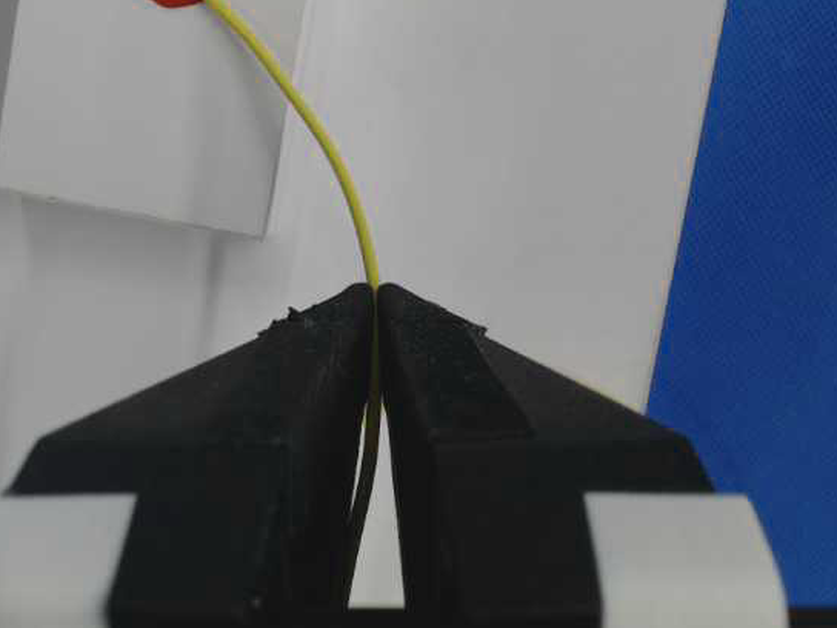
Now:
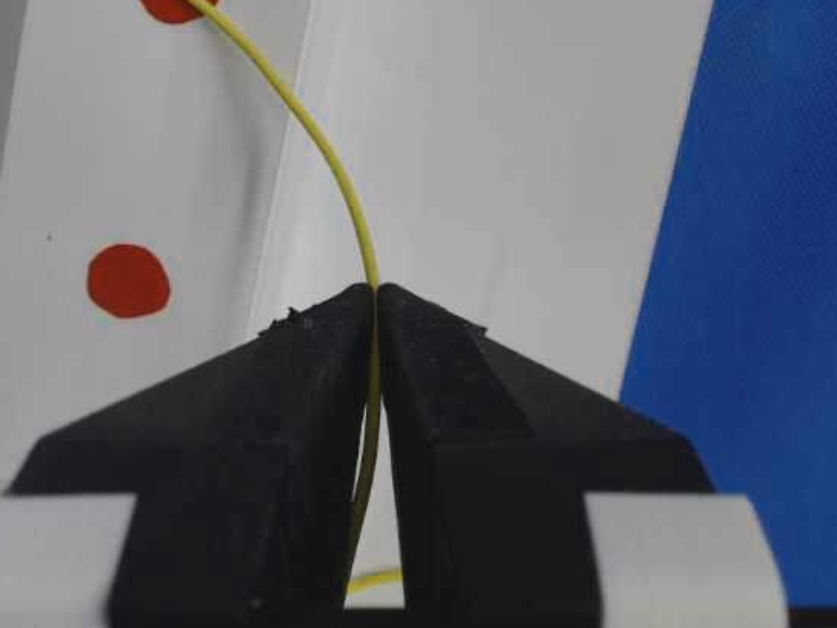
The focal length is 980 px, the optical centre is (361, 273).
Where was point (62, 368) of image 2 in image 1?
[105, 66]
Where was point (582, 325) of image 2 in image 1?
[654, 50]
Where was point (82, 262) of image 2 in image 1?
out of view
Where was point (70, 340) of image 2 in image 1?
[113, 35]
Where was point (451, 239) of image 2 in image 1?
out of view
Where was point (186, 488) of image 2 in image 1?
on the gripper
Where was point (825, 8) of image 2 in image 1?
out of view
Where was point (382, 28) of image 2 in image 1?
out of view
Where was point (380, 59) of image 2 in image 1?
out of view
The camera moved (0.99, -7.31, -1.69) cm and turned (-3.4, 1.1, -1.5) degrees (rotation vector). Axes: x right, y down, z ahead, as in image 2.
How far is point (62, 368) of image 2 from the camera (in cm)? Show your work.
Same point in image 1: (105, 66)
Lens distortion: small
Without the rotation = (105, 66) rotated by (3.4, -1.1, 1.5) degrees = (87, -4)
Parallax in y = -4 - 368 = -372 px
Pixels from centre = -4 - 273 = -277 px
Depth = (focal length × move down - pixels from centre × move ahead) / parallax = (980 × (-7.31) - (-277) × (-1.69)) / (-372) = (-7163.8 - 468.13) / (-372) = -7631.93 / (-372) = 20.5 cm
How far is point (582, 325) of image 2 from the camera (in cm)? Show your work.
Same point in image 1: (654, 50)
Lens distortion: small
Without the rotation = (654, 50) rotated by (3.4, -1.1, 1.5) degrees = (644, -3)
Parallax in y = -3 - 325 = -328 px
Pixels from centre = -3 - 273 = -276 px
Depth = (focal length × move down - pixels from centre × move ahead) / parallax = (980 × (-7.31) - (-276) × (-1.69)) / (-328) = (-7163.8 - 466.44) / (-328) = -7630.24 / (-328) = 23.3 cm
